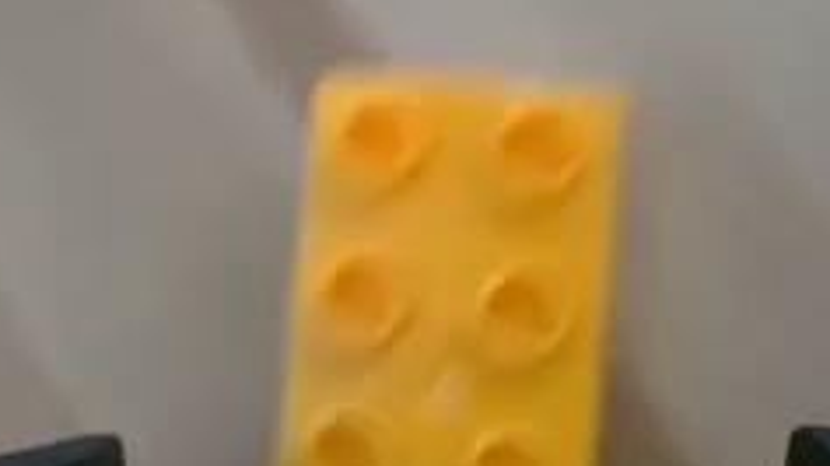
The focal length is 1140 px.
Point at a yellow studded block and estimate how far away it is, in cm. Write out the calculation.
Pixel: (450, 299)
Edge pixels: (290, 382), (596, 413)
Apparent size = √((596 - 290)² + (413 - 382)²) = 308 px
Actual size ≈ 2.8 cm
Distance from the camera = focal length × actual size / apparent size = 1140 × 2.8 / 308 = 10.4 cm
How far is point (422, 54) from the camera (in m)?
0.14
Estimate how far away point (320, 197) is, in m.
0.11
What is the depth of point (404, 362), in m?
0.10
